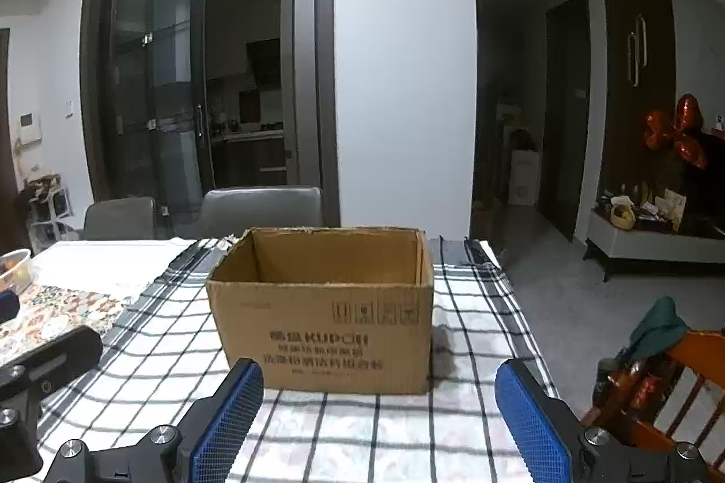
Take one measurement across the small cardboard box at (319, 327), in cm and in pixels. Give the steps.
Physical size ~ 20.6 cm
Opposite edges: (319, 228), (319, 391)
Apparent size = 391 - 228 = 163 px
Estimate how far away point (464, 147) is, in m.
1.447
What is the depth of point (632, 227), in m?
1.874
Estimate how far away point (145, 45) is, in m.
1.356
